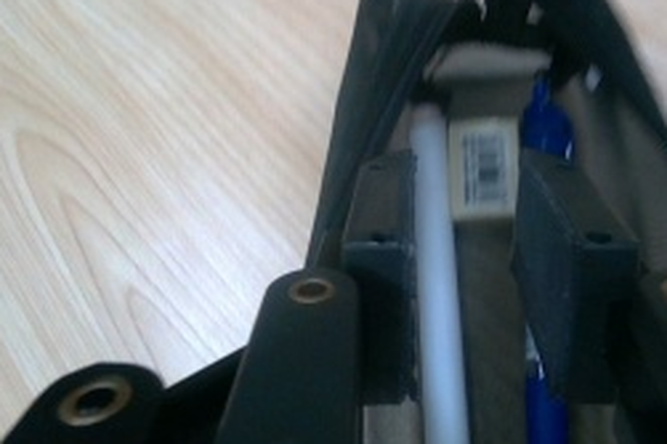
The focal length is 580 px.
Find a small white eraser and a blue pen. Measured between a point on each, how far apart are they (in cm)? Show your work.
Small white eraser: pixel (482, 136), depth ≈ 18.9 cm
Blue pen: pixel (543, 128), depth ≈ 19.3 cm
Gap in the image plane ≈ 2.1 cm
Depth gap = 19.3 - 18.9 = 0.4 cm
Distance = √(gap in the image plane² + depth gap²) = √(2.1² + 0.4²) = 2.1 cm
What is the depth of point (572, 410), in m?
0.168
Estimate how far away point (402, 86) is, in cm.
13.5
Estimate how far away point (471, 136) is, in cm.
18.9
